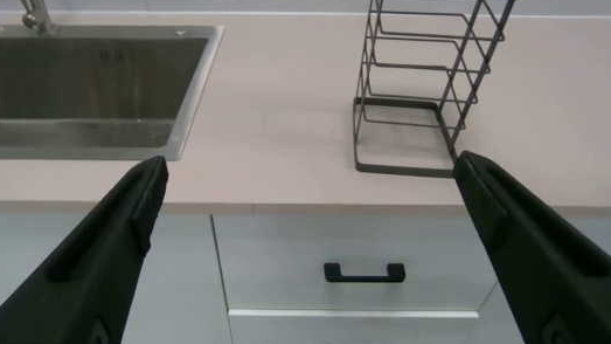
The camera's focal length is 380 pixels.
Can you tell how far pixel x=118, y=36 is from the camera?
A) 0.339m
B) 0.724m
B

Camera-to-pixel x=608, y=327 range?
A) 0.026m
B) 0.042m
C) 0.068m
C

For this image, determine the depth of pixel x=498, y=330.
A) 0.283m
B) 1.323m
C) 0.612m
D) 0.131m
C

